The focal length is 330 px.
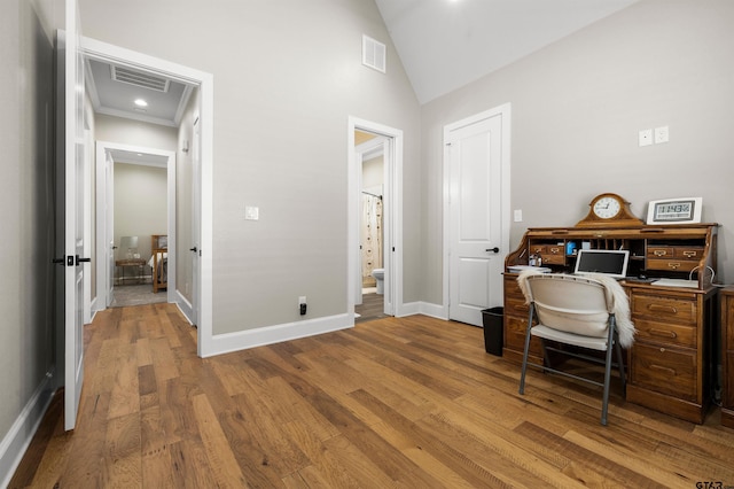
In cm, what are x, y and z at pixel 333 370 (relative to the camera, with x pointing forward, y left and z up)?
(253, 26, -95)

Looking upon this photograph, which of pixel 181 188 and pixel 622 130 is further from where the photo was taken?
pixel 181 188

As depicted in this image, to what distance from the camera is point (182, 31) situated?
2.73 m

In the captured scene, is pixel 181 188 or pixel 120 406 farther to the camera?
pixel 181 188

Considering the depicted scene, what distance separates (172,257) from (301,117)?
3270 millimetres

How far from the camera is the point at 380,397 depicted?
2092 mm

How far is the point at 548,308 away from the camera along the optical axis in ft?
6.81

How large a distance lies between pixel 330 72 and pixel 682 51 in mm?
2938

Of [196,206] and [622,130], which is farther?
[196,206]

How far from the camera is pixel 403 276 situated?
424 cm

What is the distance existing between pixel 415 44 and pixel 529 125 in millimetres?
1737

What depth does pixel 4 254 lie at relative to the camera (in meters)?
1.42

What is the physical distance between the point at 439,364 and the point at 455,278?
1.54 meters

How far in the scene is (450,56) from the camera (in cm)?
380

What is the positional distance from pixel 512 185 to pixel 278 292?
2601mm

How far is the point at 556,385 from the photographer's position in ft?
7.52

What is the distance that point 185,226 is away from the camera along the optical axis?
446 cm

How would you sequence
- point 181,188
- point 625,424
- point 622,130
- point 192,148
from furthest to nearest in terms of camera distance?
point 181,188 → point 192,148 → point 622,130 → point 625,424

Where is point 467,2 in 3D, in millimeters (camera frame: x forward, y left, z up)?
(3297, -991, 2383)

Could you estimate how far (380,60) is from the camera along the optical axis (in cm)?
403

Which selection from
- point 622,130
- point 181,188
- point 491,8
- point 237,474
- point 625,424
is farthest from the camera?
point 181,188

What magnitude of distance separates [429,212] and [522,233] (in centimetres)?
127

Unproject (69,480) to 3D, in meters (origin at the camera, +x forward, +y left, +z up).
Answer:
(1.37, 1.22, -0.97)
